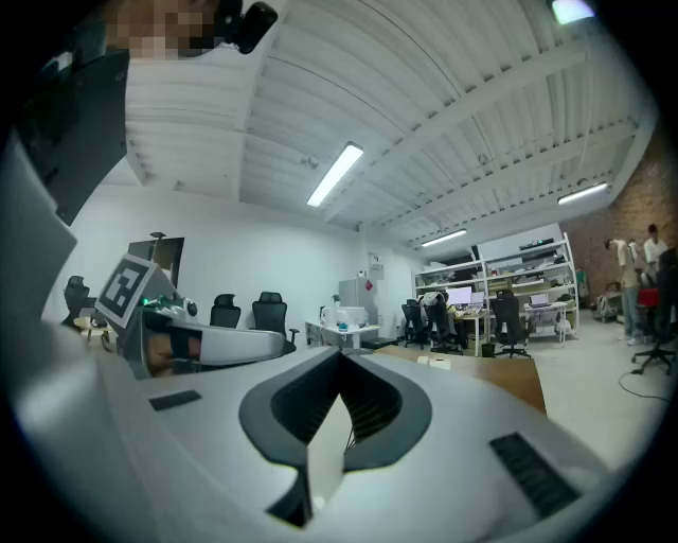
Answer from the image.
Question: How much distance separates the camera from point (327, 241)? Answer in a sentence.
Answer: It's about 10.4 feet away.

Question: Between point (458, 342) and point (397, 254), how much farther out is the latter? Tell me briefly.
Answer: Roughly 6.5 feet farther from the camera.

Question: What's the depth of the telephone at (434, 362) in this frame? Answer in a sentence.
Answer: The telephone at (434, 362) sits about 2.0 feet away.

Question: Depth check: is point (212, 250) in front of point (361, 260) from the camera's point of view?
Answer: yes

